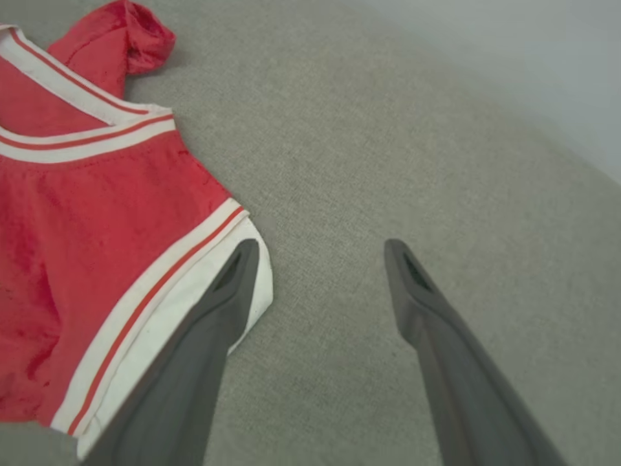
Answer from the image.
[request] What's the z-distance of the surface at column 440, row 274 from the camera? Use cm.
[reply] Roughly 23.7 cm
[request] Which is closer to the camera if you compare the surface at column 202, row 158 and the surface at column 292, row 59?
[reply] The surface at column 202, row 158
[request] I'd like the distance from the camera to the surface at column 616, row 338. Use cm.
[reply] Roughly 25.8 cm
